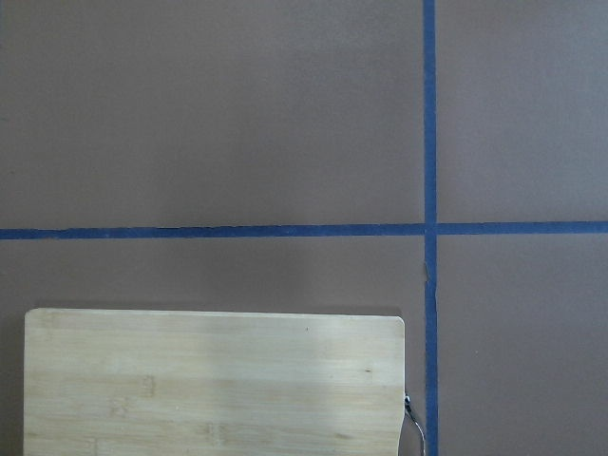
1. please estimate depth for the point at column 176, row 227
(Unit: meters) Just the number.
0.399
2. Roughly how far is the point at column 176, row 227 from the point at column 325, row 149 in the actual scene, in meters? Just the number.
0.152
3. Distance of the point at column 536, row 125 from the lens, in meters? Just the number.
0.376
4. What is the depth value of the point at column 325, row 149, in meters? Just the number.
0.390
